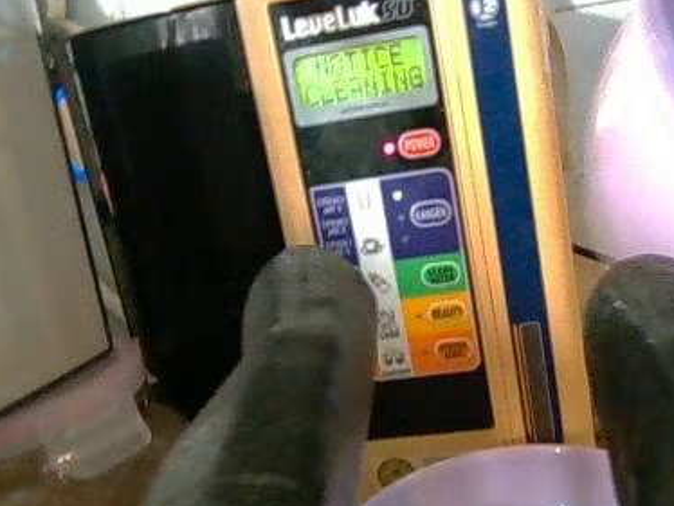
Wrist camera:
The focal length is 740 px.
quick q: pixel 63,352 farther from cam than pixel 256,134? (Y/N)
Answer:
N
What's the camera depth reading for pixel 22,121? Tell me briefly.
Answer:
Approximately 291 millimetres.
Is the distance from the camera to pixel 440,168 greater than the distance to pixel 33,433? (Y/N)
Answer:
Y
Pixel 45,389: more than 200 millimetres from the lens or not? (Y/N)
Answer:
Y
